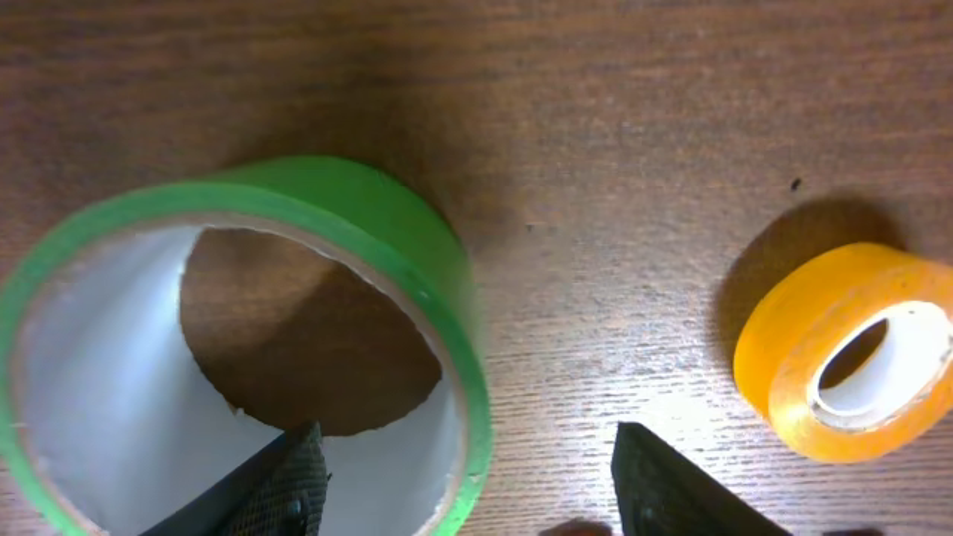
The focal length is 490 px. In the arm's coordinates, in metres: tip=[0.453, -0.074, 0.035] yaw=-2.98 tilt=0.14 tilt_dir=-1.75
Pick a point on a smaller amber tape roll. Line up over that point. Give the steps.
Smaller amber tape roll: at (865, 285)
Where the gripper would land: (471, 443)
Gap right in the image ≈ 0.096 m
Gap up in the image ≈ 0.023 m
Image right, in the arm's axes = (cos(yaw), sin(yaw)) = (cos(-2.98), sin(-2.98)) = (-0.987, -0.161)
Image up, in the arm's axes = (-sin(yaw), cos(yaw)) = (0.161, -0.987)
Move = gap right × image right + gap up × image up = 0.096 × (-0.987, -0.161) + 0.023 × (0.161, -0.987) = (-0.091, -0.038) m
Target = tip + move = (0.453, -0.074) + (-0.091, -0.038) = (0.362, -0.112) m
Distance to move = √((-0.091)² + (-0.038)²) = 0.099 m
Lined up before moving (within 0.02 m)? 0.099 ≥ 0.02, so no
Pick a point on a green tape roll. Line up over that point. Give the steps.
Green tape roll: at (319, 200)
Where the gripper would land: (471, 443)
Gap right in the image ≈ -0.025 m
Gap up in the image ≈ 0.049 m
Image right, in the arm's axes = (cos(yaw), sin(yaw)) = (cos(-2.98), sin(-2.98)) = (-0.987, -0.161)
Image up, in the arm's axes = (-sin(yaw), cos(yaw)) = (0.161, -0.987)
Move = gap right × image right + gap up × image up = -0.025 × (-0.987, -0.161) + 0.049 × (0.161, -0.987) = (0.033, -0.044) m
Target = tip + move = (0.453, -0.074) + (0.033, -0.044) = (0.486, -0.118) m
Distance to move = √(0.033² + (-0.044)²) = 0.055 m
Lined up before moving (within 0.02 m)? 0.055 ≥ 0.02, so no
